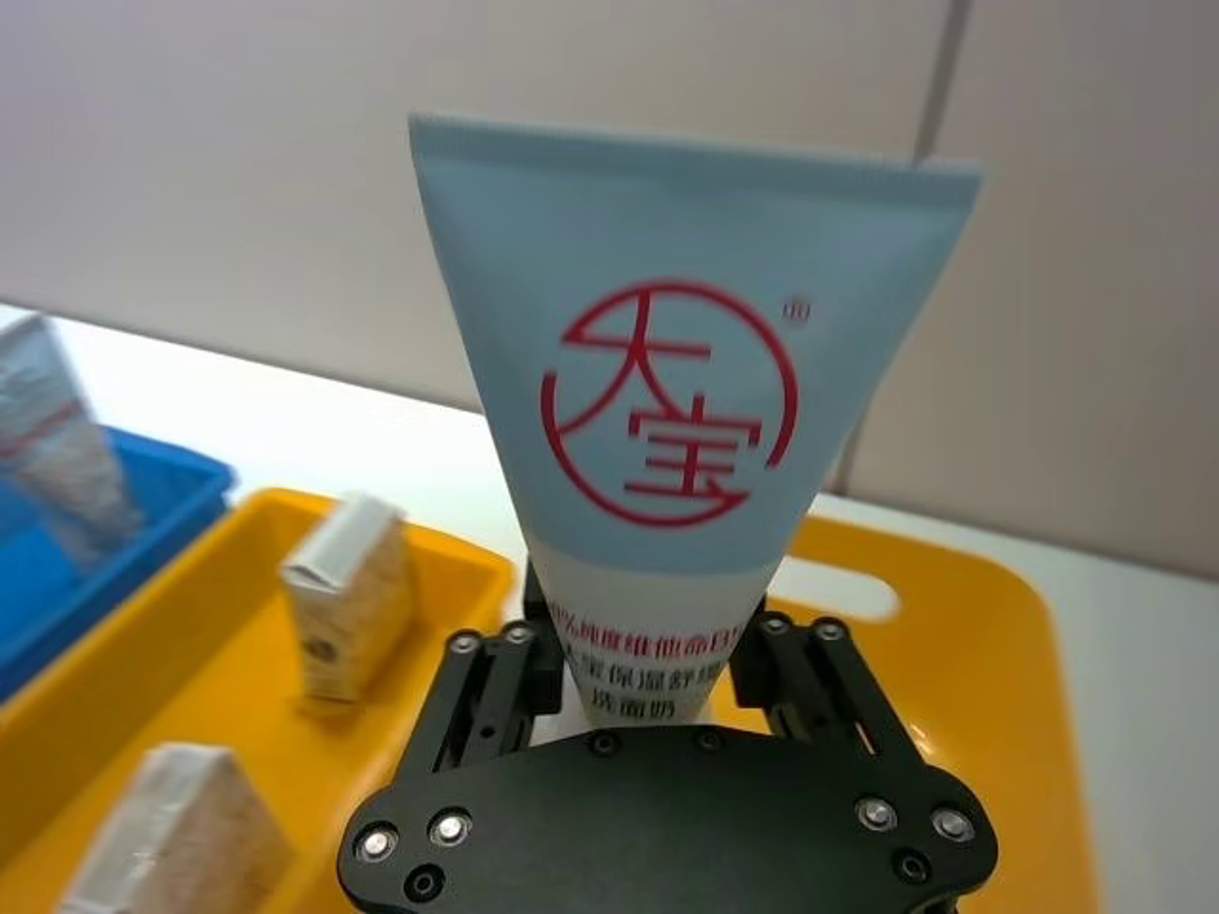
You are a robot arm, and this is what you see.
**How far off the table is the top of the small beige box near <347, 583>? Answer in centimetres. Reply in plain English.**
The top of the small beige box near <347, 583> is 11.9 centimeters above the table.

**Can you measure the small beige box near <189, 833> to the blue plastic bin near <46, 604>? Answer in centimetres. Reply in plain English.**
As the crow flies, the small beige box near <189, 833> to the blue plastic bin near <46, 604> is 29.0 centimeters.

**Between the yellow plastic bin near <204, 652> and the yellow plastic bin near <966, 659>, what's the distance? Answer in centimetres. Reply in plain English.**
The 3D distance between the yellow plastic bin near <204, 652> and the yellow plastic bin near <966, 659> comes to 41.9 centimeters.

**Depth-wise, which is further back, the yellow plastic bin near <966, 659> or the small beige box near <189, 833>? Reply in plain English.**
Ranking the yellow plastic bin near <966, 659> and the small beige box near <189, 833> by depth, the farther comes out as the yellow plastic bin.

